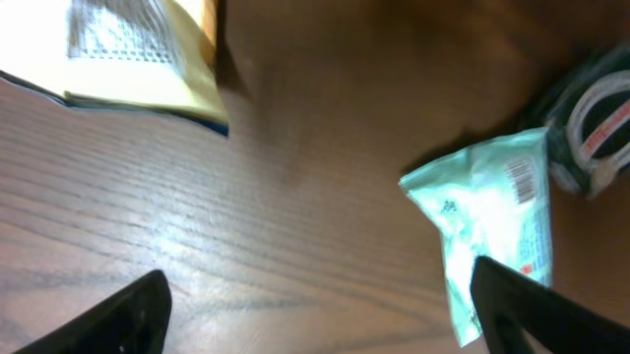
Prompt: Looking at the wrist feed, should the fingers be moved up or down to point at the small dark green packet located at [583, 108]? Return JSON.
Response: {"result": "up"}

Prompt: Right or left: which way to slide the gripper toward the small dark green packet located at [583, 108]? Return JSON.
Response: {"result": "right"}

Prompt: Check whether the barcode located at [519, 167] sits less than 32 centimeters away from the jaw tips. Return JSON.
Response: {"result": true}

